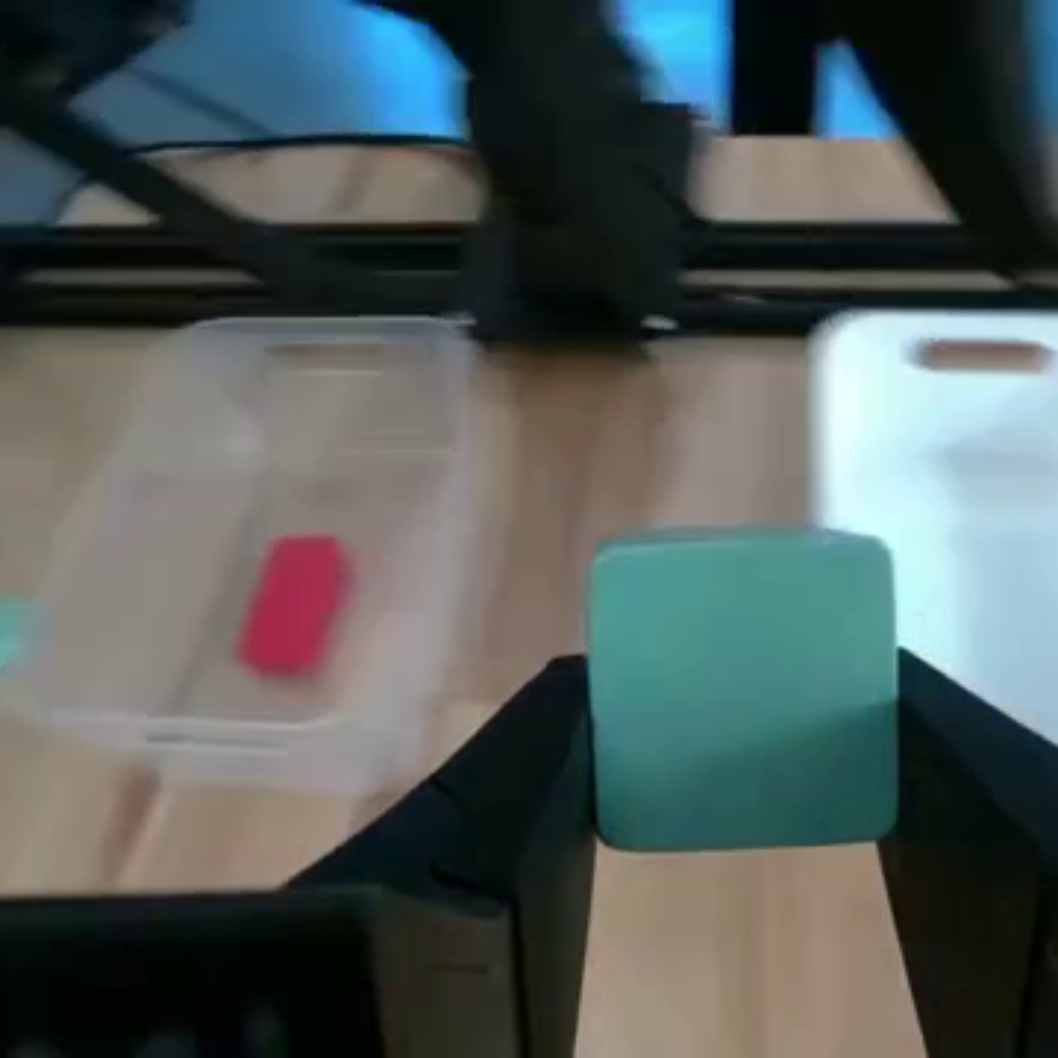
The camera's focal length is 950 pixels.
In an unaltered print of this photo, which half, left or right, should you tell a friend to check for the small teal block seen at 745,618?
right
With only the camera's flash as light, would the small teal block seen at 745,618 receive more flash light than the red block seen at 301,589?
yes
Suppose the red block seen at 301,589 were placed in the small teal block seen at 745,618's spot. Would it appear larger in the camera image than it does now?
yes
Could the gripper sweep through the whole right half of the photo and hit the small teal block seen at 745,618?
yes
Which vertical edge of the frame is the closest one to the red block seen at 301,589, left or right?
left
